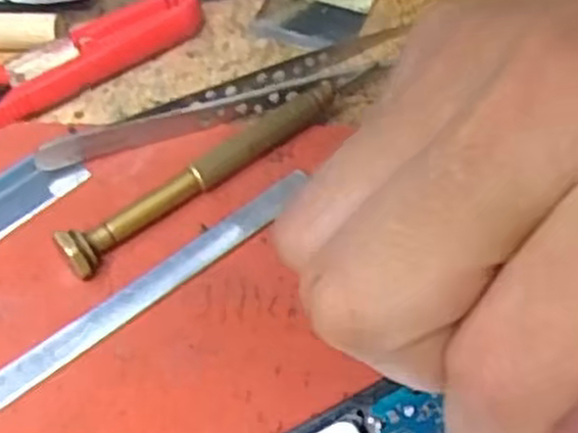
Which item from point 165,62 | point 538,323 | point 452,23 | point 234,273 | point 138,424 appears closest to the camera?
point 538,323

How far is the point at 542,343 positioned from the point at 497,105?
0.123 feet

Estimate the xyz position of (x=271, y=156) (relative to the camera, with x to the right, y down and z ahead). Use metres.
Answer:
(-0.005, -0.018, 0.241)

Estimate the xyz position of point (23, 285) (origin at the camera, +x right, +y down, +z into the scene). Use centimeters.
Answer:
(-7.2, 1.9, 22.2)

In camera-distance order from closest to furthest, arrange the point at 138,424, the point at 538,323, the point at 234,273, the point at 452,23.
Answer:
the point at 538,323, the point at 452,23, the point at 138,424, the point at 234,273

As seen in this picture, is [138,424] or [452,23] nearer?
[452,23]

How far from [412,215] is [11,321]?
0.433 feet

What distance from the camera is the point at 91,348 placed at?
21.0cm

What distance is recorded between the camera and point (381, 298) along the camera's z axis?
0.13 metres

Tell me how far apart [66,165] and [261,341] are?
8.1 centimetres

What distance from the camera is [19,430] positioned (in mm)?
198

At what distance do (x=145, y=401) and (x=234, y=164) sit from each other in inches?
2.84

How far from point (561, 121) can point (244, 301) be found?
11.3 centimetres

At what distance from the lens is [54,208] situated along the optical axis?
0.770 feet

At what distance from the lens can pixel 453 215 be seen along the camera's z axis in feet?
0.41

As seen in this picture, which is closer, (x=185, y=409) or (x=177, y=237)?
(x=185, y=409)

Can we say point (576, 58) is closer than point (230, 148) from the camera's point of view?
Yes

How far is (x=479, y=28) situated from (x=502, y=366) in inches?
2.36

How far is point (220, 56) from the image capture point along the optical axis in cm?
27.2

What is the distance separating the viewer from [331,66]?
0.871ft

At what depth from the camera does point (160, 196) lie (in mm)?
227

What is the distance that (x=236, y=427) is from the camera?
196mm

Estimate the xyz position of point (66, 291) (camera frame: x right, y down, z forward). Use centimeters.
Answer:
(-6.0, 2.0, 22.0)
